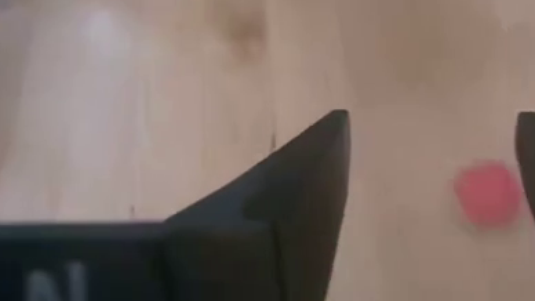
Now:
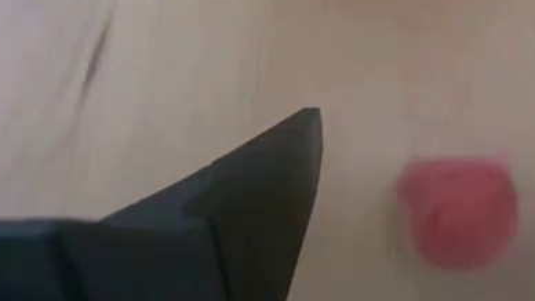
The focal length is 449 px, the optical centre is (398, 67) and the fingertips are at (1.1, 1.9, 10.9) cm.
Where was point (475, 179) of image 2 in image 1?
[489, 173]
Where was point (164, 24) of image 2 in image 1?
[303, 117]
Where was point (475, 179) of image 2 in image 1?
[489, 173]
